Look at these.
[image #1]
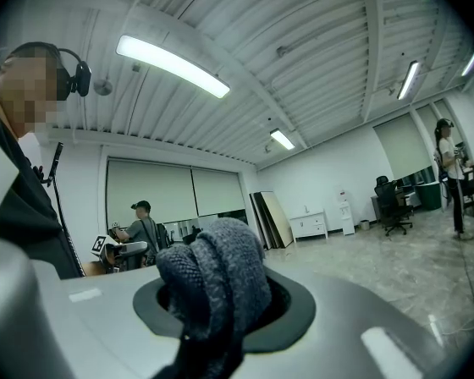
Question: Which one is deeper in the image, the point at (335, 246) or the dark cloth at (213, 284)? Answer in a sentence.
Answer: The more distant is the point at (335, 246).

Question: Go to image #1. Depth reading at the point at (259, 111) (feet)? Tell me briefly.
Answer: About 7.2 feet.

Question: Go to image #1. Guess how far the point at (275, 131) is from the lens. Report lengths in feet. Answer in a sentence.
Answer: Its depth is about 7.5 feet.

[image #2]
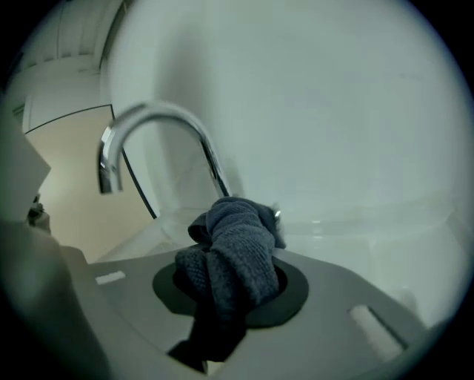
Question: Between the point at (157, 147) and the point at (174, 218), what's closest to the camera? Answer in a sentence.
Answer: The point at (157, 147) is closest.

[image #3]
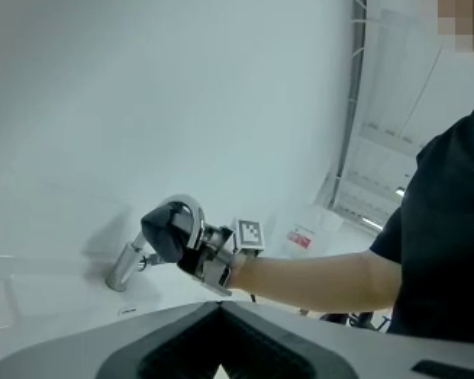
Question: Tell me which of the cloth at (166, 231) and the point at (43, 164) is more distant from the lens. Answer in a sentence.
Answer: The cloth at (166, 231) sits farther back.

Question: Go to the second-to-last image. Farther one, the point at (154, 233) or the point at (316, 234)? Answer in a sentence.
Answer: The point at (154, 233) is further away.

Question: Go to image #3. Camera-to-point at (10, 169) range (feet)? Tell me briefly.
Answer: 0.8 feet.

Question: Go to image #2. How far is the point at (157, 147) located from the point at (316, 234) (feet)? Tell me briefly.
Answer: Estimated: 1.8 feet.

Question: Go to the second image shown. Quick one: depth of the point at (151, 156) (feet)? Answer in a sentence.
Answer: The depth is 1.4 feet.

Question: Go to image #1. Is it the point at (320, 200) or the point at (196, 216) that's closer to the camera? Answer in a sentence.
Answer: The point at (196, 216) is nearer the lens.

